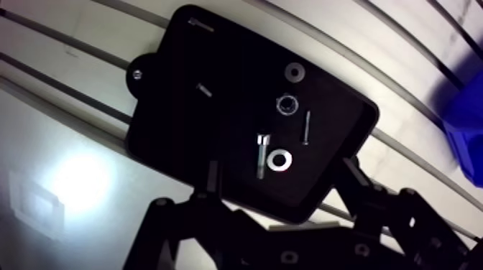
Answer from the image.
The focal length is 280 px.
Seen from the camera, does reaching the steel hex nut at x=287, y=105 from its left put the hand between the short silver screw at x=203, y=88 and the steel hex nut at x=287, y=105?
Yes

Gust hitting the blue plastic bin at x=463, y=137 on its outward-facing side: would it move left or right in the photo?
Left

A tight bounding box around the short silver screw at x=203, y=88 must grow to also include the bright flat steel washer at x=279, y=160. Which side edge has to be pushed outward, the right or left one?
Right

